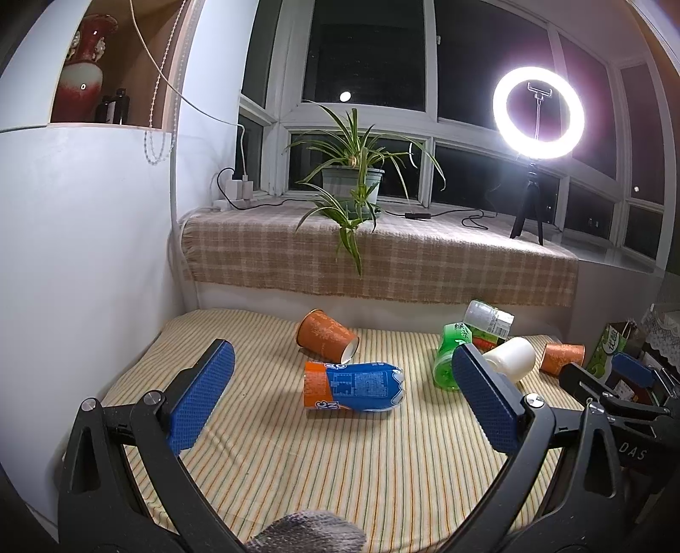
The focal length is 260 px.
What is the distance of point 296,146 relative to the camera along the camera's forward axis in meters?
1.124

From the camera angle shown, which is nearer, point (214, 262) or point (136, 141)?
point (136, 141)

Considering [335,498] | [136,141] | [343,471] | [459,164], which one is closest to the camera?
[335,498]

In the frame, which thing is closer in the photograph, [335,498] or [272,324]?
[335,498]

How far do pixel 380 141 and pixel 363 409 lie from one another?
3.564 feet

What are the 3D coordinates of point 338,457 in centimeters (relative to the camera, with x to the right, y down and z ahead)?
(-0.1, 21.6, 25.3)

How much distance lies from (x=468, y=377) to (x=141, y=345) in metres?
0.548

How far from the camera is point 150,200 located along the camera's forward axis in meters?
0.393

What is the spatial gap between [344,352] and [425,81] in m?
1.190

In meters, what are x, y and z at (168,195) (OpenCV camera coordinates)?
(-0.360, -0.165, 0.446)

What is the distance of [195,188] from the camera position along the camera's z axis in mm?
529

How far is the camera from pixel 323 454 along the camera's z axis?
0.255 m

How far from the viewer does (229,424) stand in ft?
0.907

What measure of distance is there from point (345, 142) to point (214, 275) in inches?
16.43

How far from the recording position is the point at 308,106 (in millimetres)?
1002

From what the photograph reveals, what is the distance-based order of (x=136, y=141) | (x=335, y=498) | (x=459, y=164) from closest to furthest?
(x=335, y=498) < (x=136, y=141) < (x=459, y=164)

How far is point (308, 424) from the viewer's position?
300 millimetres

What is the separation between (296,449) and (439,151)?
47.98 inches

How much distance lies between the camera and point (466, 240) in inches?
18.53

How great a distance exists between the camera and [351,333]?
0.421 m

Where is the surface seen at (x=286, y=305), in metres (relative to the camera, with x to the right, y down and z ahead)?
(-0.107, 0.063, 0.517)

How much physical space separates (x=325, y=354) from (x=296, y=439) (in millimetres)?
157

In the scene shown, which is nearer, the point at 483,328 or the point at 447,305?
the point at 483,328
